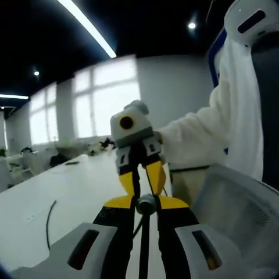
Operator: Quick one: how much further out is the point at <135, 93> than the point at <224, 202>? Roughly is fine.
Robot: 2.2 m
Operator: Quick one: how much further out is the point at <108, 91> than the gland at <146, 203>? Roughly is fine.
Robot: 2.4 m
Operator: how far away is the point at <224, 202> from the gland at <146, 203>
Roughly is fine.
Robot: 0.2 m
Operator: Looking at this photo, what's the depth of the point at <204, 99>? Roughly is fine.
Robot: 2.2 m
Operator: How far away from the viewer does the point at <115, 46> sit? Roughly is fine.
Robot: 2.1 m
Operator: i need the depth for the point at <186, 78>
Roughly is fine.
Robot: 2.2 m
